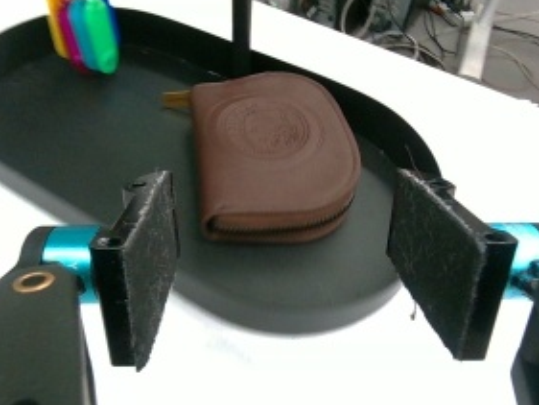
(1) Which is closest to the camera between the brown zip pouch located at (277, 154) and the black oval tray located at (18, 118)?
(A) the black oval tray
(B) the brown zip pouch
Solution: B
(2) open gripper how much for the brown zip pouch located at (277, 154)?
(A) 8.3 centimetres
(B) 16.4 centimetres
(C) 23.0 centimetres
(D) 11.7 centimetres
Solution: A
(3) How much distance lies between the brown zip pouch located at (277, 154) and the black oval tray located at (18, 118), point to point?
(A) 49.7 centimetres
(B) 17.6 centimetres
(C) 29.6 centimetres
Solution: B
